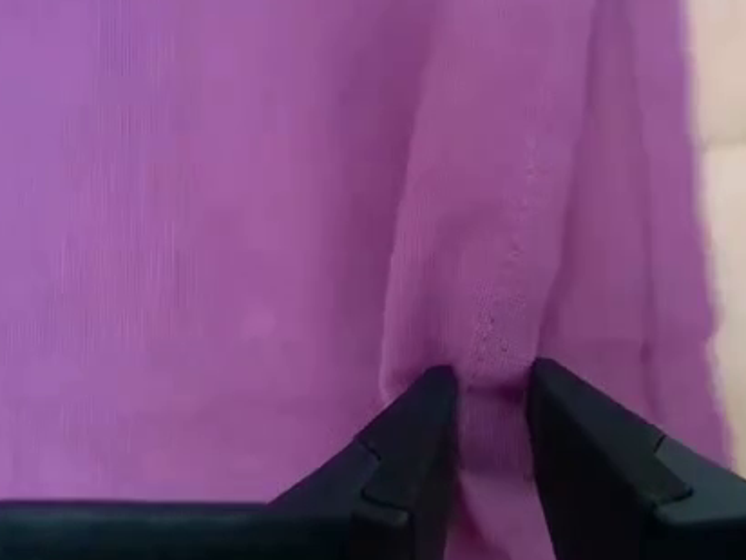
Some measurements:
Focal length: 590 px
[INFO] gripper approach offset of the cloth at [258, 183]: 1.2 inches
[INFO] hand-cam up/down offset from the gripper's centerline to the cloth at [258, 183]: up 1.3 inches
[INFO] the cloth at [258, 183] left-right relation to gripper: left
